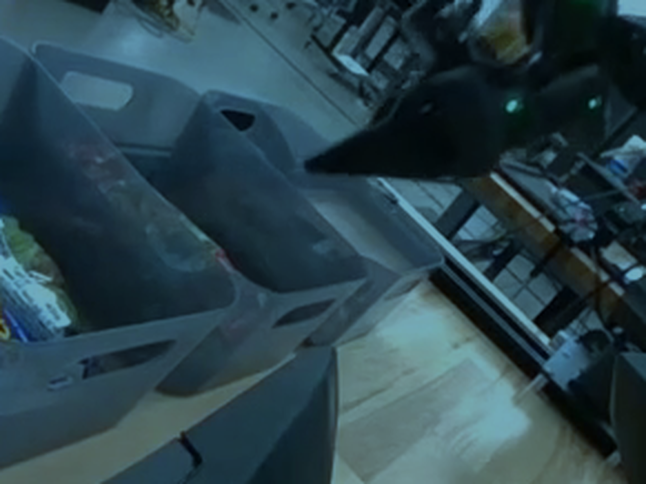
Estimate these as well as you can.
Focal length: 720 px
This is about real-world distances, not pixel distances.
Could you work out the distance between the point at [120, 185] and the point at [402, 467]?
9.6 inches
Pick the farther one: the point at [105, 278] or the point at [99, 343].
the point at [105, 278]
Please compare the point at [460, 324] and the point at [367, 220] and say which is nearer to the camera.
the point at [367, 220]
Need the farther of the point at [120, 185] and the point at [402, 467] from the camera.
the point at [402, 467]
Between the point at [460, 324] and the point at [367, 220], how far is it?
7.6 inches
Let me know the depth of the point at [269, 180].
19.5 inches
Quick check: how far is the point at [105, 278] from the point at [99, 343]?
4.7 inches
